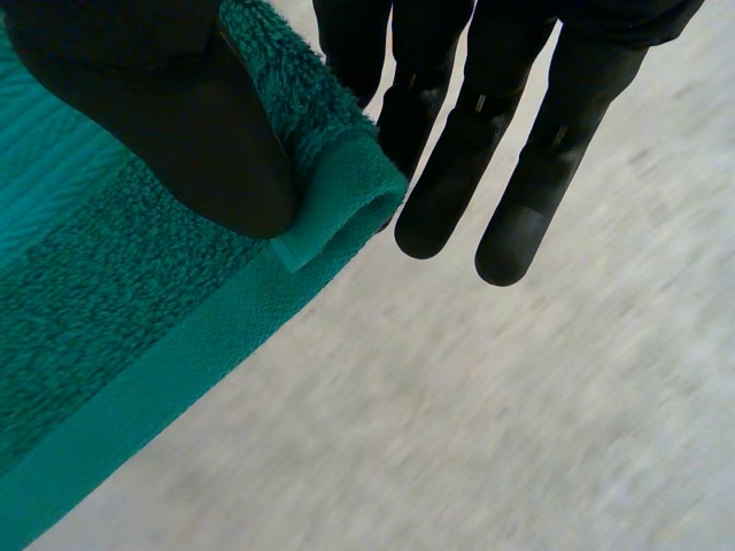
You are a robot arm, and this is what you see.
Can you tell how far point [200, 521] is from the camera? Report lengths in millimetres. -> 472 mm
Pick the farther one: point [396, 317] or point [721, 241]. -> Point [721, 241]
How far is point [396, 317] away from point [445, 290]? Report lengths in millimetres. -> 67 mm
What is the Euclidean distance between point [577, 333] and point [725, 243]? Report lengths in millimetres. -> 261 mm
camera to point [725, 243] distance pls
Report lengths in millimetres. -> 612 mm
Would you say point [445, 290] sits under 1100 mm away from the camera? Answer yes or no. -> Yes
